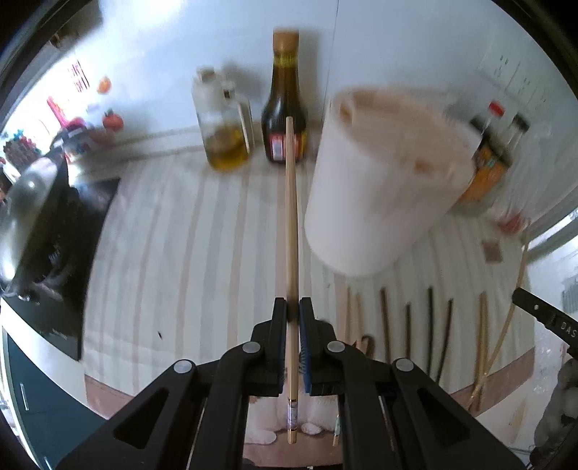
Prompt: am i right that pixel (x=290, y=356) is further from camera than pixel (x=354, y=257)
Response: no

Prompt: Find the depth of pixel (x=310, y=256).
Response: 31.4 centimeters

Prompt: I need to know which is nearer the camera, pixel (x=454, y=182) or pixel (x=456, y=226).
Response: pixel (x=454, y=182)

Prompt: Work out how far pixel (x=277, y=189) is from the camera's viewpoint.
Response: 35.7 centimeters

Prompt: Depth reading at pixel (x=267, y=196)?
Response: 35.2 centimeters

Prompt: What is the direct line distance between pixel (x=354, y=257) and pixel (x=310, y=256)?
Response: 7.5 centimeters

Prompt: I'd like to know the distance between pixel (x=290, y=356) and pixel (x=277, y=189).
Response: 28.6 centimeters

